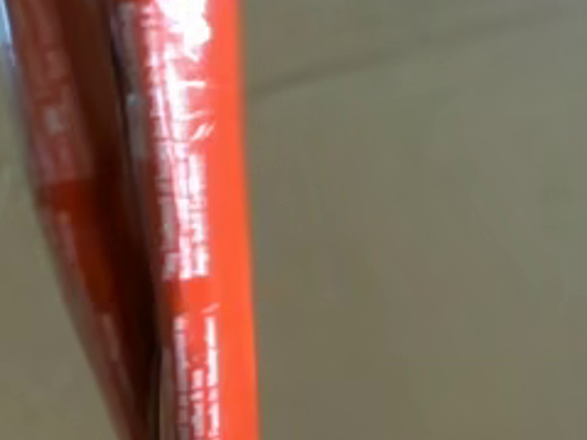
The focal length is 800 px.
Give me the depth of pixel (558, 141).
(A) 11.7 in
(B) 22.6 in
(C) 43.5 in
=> A
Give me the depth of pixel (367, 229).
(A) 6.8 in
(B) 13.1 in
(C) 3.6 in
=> B
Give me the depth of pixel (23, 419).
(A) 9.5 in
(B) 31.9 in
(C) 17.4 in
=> C
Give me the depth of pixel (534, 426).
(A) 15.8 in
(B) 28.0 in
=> A
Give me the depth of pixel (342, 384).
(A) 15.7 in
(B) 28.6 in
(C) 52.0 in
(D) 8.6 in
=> A
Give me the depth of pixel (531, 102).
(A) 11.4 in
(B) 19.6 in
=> A
